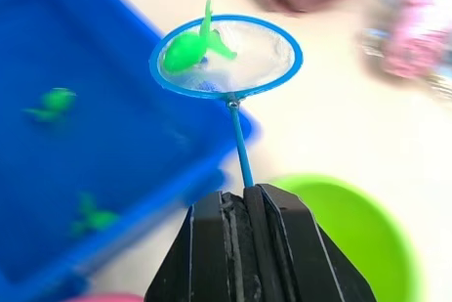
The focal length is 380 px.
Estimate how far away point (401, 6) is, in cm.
45.8
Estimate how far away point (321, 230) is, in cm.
7.0
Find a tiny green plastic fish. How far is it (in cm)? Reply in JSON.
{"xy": [187, 49], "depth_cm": 21.1}
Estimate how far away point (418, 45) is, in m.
0.41
